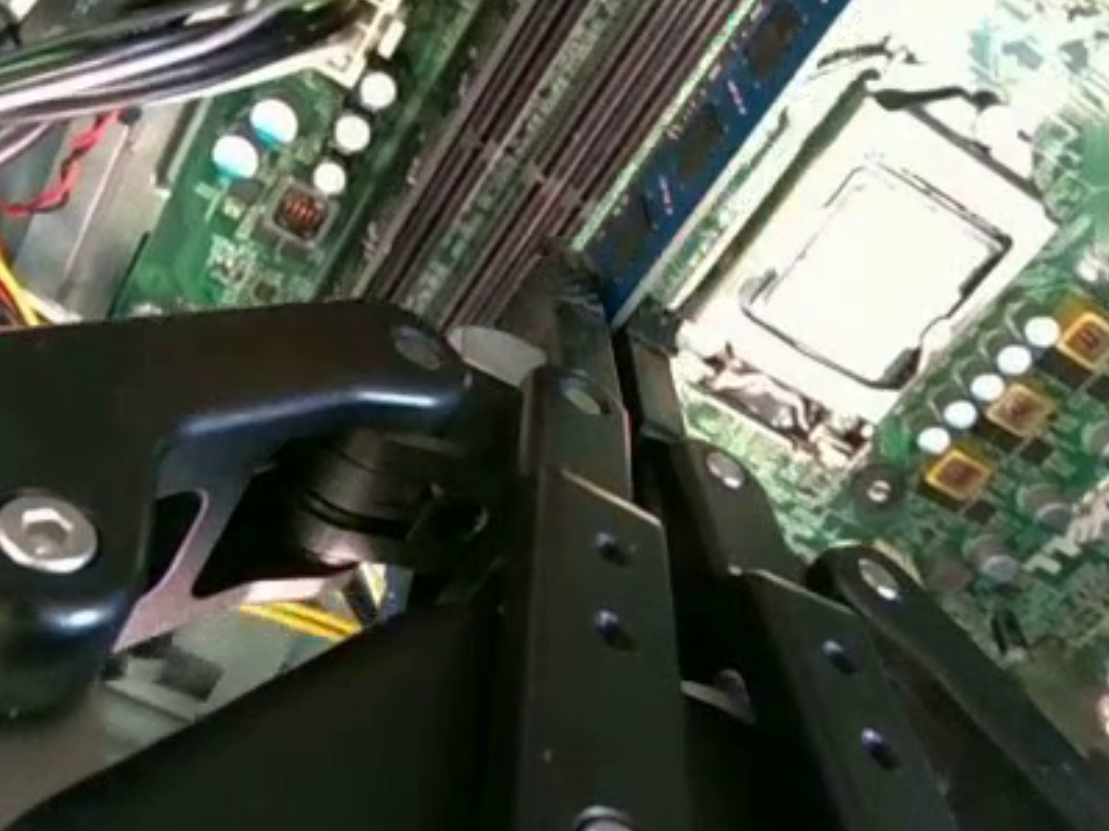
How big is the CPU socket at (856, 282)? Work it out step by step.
Physical size ≈ 5.4 cm
Edges: (784, 385), (957, 140)
Size in the image = √((957 − 784)² + (385 − 140)²) = 300 px
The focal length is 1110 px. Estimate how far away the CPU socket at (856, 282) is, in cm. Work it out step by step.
Distance = focal length × physical size / size in the image = 1110 × 5.4 / 300 = 20.0 cm
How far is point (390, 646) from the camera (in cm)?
8.2
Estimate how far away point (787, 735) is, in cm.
8.4
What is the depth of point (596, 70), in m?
0.18
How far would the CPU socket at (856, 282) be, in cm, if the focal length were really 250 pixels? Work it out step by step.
Distance = focal length × physical size / size in the image = 250 × 5.4 / 300 = 4.5 cm
